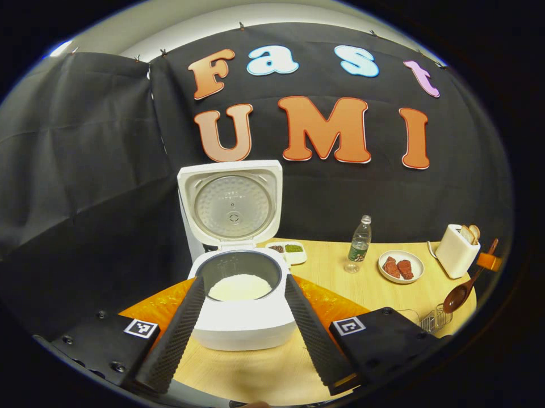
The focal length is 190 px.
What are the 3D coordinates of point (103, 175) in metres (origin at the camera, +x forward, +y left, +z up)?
(0.496, 0.684, 0.143)

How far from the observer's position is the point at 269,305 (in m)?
0.273

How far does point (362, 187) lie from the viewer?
677 mm

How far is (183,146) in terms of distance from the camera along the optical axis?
0.938m

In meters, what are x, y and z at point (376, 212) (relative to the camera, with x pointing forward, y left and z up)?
(0.680, -0.446, -0.039)

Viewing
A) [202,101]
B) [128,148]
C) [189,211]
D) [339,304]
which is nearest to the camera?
[339,304]

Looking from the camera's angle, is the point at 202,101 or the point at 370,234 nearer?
the point at 370,234

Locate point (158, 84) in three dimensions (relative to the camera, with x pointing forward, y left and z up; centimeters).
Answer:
(75.9, 69.3, 91.9)

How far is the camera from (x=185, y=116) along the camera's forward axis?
2.797 feet

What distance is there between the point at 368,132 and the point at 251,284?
28.78 inches

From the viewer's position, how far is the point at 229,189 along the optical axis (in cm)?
41.4

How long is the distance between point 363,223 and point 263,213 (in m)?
0.303

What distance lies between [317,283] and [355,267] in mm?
143

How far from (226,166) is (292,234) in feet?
1.930

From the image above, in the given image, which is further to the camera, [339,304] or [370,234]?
[370,234]

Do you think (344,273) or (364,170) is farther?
(364,170)

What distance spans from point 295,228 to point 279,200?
1.449 feet

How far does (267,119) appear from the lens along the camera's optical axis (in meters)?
0.704

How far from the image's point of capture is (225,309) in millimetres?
261

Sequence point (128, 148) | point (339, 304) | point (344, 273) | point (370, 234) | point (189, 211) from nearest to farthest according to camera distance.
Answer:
point (339, 304) < point (189, 211) < point (370, 234) < point (344, 273) < point (128, 148)

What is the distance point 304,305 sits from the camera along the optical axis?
0.321 feet

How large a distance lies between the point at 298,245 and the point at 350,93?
75.7cm

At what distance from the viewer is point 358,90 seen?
528 mm
